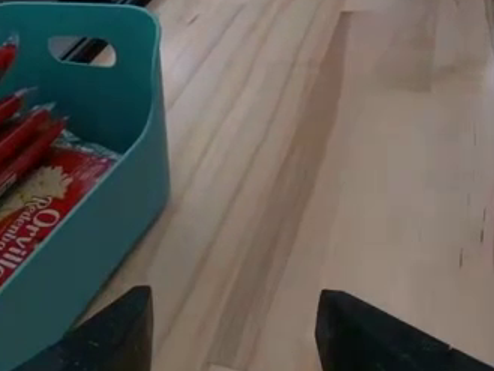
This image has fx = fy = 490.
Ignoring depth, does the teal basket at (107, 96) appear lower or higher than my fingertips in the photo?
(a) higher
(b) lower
a
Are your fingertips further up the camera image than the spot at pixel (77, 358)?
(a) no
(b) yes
b
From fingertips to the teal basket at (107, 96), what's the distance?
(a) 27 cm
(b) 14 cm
a
